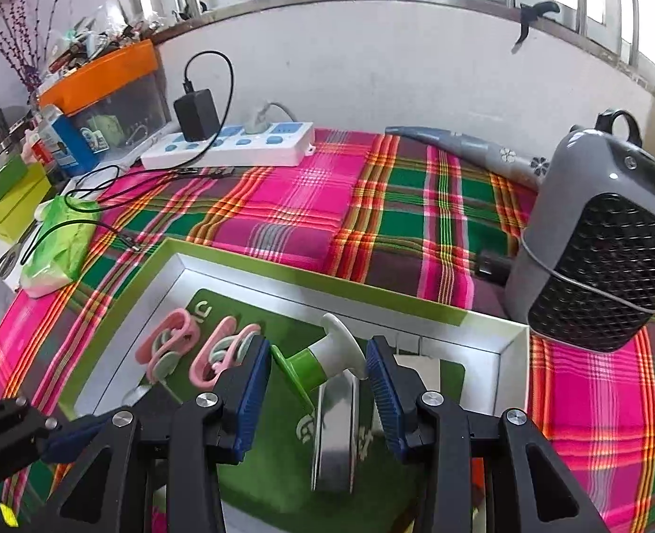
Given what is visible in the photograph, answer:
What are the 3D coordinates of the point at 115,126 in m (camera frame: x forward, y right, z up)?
(0.389, -0.394, 0.267)

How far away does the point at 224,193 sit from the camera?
281 mm

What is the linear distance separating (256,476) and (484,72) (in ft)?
1.775

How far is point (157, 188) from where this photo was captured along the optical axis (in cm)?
31.5

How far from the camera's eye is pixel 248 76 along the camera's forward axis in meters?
0.438

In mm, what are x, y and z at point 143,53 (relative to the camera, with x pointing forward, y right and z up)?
(356, -346, 413)

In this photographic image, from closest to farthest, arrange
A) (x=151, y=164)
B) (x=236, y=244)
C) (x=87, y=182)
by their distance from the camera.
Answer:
(x=236, y=244) → (x=151, y=164) → (x=87, y=182)

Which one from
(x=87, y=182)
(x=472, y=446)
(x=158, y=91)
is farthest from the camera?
(x=158, y=91)

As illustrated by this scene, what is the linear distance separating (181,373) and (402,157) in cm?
30.0

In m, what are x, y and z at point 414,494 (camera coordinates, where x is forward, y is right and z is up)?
(0.105, 0.044, -0.111)

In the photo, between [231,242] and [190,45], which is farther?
[190,45]

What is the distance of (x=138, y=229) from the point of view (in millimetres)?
259

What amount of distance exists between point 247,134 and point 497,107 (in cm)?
39.2

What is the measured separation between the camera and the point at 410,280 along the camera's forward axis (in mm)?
187

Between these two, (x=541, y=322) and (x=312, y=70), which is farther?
(x=312, y=70)

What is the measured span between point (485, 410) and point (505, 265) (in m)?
0.107

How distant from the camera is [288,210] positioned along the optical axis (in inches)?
10.02

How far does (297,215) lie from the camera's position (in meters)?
0.249

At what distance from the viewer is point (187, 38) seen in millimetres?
384

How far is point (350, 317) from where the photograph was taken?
171 mm

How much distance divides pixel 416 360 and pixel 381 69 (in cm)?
44.2

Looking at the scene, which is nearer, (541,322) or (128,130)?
(541,322)

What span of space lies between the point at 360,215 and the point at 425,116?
30.4 centimetres
